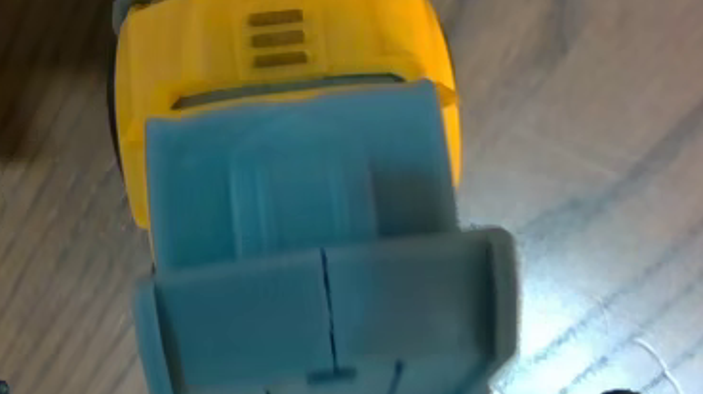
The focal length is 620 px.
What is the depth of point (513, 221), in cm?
15.2
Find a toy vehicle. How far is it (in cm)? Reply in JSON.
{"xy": [326, 301], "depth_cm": 7.2}
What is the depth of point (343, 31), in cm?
9.2
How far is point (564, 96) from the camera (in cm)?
14.4
